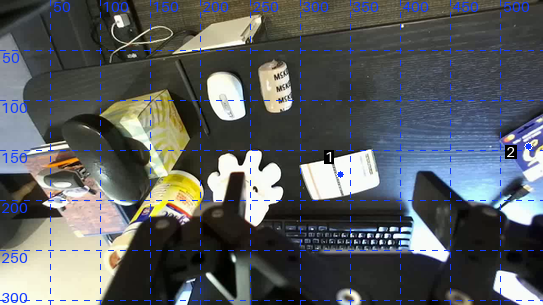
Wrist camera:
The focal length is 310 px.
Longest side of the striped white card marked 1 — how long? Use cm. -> 15.3
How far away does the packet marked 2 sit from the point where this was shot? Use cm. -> 59.1
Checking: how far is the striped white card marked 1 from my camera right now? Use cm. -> 65.4
